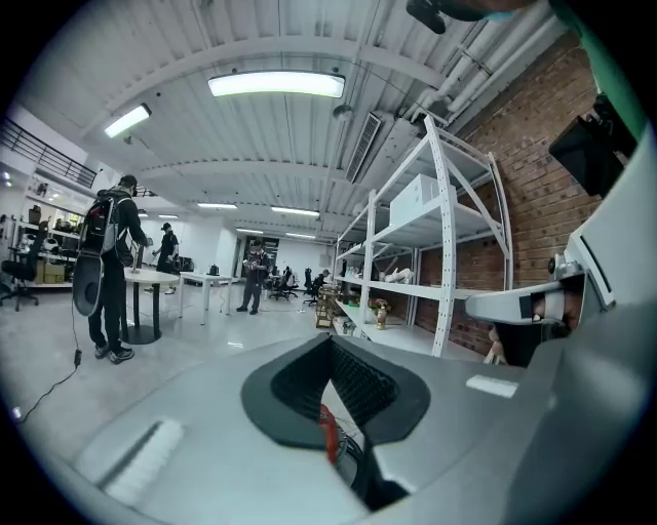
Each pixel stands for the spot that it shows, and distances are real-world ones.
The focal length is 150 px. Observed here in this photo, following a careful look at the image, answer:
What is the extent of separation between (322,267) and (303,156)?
12.443 ft

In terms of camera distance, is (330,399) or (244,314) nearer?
(330,399)

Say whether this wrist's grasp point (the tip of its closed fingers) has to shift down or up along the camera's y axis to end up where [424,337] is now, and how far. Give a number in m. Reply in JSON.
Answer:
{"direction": "down", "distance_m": 0.590}

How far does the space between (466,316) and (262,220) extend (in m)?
5.965

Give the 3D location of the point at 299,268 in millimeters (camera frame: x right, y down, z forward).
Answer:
(-943, 300, 5356)

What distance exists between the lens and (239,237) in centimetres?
548.5

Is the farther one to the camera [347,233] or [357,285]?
[357,285]

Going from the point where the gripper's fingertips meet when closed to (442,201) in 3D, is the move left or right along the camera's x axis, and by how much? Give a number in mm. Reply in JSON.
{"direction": "right", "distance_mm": 510}

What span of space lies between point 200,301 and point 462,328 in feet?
15.066

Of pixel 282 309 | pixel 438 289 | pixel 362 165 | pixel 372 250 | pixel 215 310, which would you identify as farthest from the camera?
pixel 282 309

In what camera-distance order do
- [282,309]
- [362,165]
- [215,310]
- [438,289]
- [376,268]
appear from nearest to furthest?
[438,289], [376,268], [362,165], [215,310], [282,309]

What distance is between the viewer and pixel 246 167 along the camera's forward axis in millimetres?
2384

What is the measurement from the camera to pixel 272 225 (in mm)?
5319

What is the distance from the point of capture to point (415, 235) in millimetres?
1145

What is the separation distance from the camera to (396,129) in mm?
1225

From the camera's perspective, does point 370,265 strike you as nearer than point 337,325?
Yes

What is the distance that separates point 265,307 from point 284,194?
2.950 meters

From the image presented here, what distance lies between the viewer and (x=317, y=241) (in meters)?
5.574

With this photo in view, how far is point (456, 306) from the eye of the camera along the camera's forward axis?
1034 mm

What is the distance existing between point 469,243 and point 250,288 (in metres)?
3.574

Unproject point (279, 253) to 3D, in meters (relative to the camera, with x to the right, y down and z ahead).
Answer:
(-1.625, -0.204, 5.286)

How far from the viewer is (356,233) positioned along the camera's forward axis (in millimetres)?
2777

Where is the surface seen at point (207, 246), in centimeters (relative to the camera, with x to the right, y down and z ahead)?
(-420.5, -46.3, 472.0)

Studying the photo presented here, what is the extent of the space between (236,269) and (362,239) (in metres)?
4.846

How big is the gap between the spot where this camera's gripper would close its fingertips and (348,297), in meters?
2.453

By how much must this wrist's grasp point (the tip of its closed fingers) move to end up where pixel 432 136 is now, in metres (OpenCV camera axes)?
(0.560, -0.711, 0.487)

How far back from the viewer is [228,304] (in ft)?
8.761
